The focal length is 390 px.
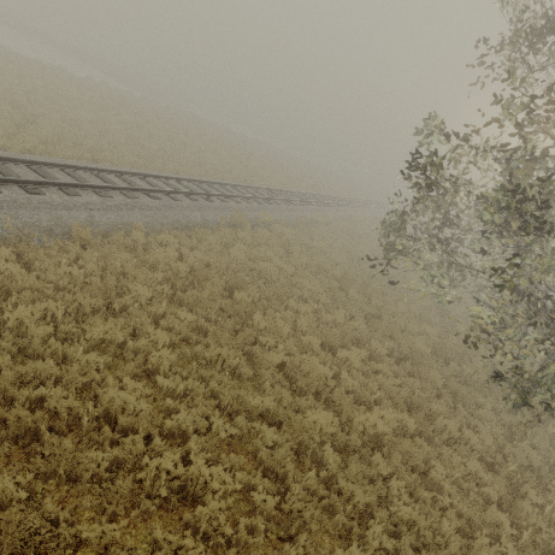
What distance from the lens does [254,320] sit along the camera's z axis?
997cm

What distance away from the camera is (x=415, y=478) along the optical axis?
7272mm

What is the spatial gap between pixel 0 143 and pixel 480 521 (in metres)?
17.8

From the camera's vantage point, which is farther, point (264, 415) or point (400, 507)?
point (264, 415)

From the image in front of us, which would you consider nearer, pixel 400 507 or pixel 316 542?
pixel 316 542

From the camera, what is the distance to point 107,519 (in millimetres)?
4811

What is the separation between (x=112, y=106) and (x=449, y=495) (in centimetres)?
3301

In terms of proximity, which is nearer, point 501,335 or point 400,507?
point 400,507

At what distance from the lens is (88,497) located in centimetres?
485

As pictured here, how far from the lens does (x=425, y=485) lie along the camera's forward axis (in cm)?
766

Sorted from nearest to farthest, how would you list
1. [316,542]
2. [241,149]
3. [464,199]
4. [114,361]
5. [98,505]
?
[98,505] → [316,542] → [114,361] → [464,199] → [241,149]

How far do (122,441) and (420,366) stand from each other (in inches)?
334

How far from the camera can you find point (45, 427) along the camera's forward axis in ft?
17.4

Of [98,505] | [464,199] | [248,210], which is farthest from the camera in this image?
[248,210]

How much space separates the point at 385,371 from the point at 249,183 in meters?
19.7

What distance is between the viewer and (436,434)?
9.13 m

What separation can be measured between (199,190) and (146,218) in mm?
5604

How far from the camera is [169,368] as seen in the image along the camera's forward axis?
7535 mm

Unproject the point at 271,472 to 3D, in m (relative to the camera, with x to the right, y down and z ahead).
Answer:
(-0.09, 3.30, 6.36)

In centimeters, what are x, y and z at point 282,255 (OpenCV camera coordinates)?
(24, -86, 1598)

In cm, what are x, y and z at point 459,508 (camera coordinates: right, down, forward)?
(356, 452, 715)
